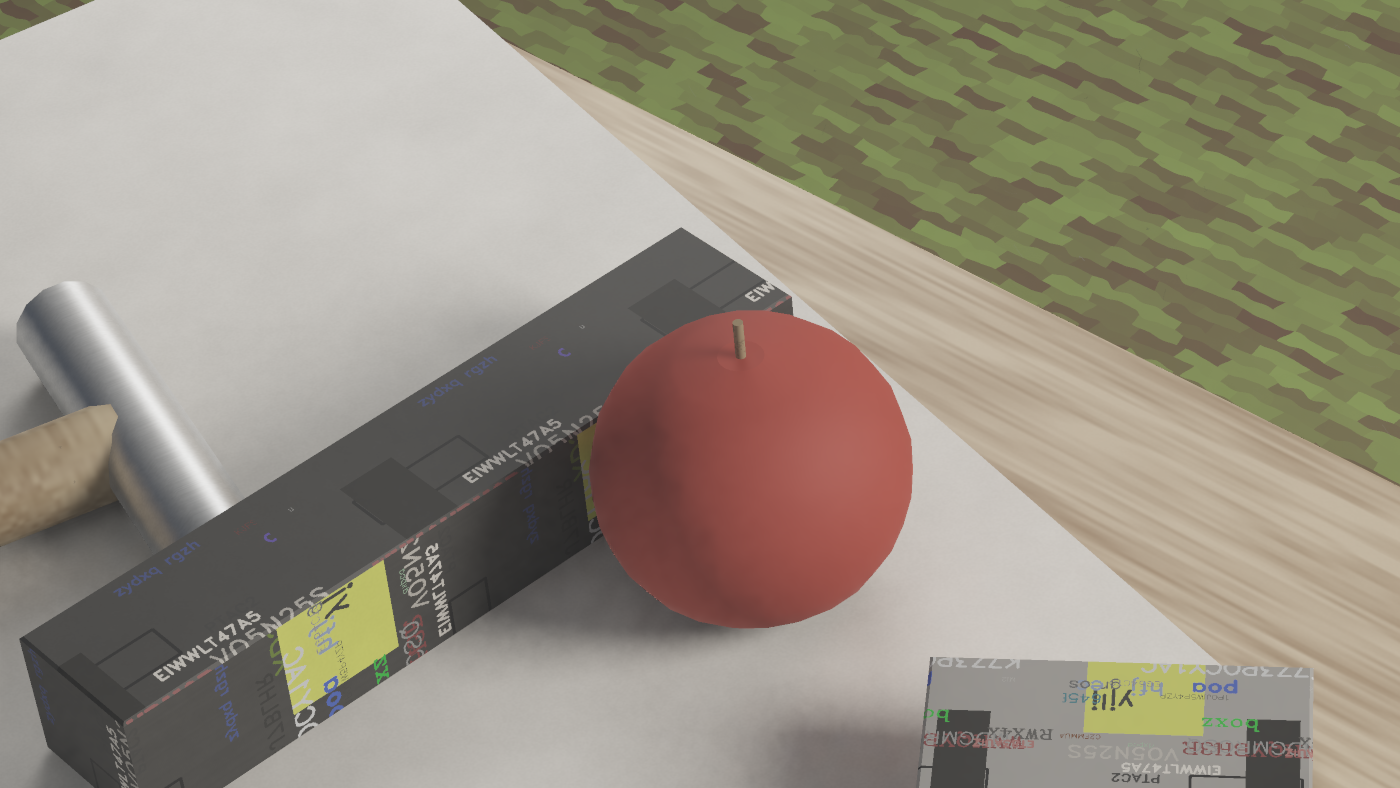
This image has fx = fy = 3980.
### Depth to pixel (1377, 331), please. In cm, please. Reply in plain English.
Seen from the camera, pixel (1377, 331) lies at a depth of 201.2 cm.

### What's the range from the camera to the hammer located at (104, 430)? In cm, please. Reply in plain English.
The camera's distance to the hammer located at (104, 430) comes out to 100.4 cm.

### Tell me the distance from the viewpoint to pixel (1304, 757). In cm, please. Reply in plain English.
In this image, the depth of pixel (1304, 757) is roughly 88.4 cm.

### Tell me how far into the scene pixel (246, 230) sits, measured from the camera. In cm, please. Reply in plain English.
In this image, the depth of pixel (246, 230) is roughly 110.2 cm.

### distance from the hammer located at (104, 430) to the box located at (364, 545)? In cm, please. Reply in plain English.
Measured point to point, the hammer located at (104, 430) and the box located at (364, 545) are 9.6 cm apart.

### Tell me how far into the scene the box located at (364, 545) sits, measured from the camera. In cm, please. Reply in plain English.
From where the picture was taken, the box located at (364, 545) is about 94.4 cm away.

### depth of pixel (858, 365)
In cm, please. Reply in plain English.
Pixel (858, 365) lies at roughly 94.3 cm from the camera.

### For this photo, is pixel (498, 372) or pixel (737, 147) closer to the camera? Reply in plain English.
Of pixel (498, 372) and pixel (737, 147), nearest the camera position is pixel (498, 372).

